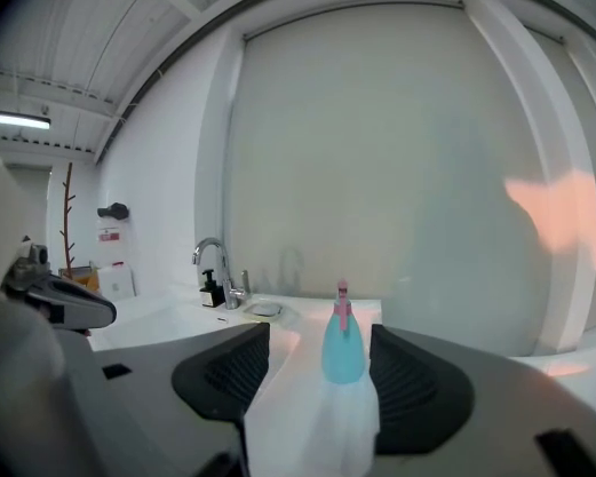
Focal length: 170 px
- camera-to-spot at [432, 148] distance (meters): 0.482
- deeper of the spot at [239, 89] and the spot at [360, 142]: spot at [239, 89]
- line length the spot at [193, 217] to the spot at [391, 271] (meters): 0.860
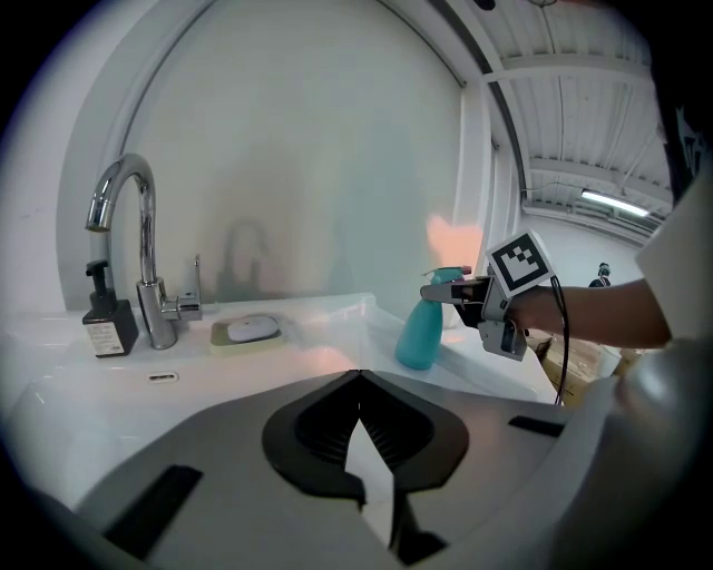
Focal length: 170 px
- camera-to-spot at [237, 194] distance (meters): 0.332
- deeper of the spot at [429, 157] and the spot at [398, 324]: spot at [429, 157]
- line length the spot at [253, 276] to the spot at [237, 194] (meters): 0.215
